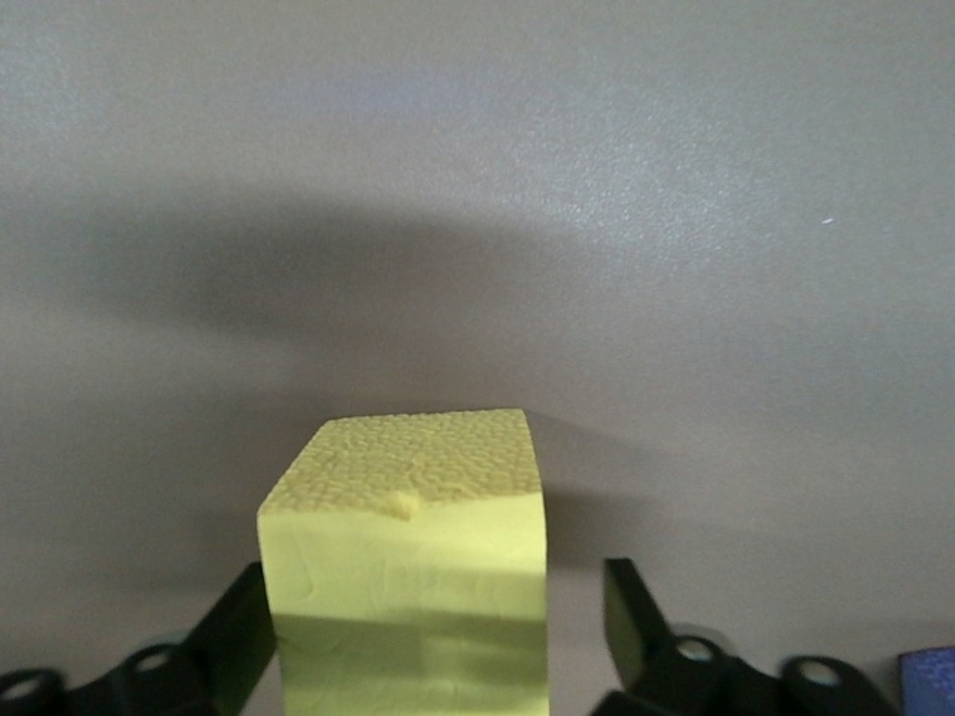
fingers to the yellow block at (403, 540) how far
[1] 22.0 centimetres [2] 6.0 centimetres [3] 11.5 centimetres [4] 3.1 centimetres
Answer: 2
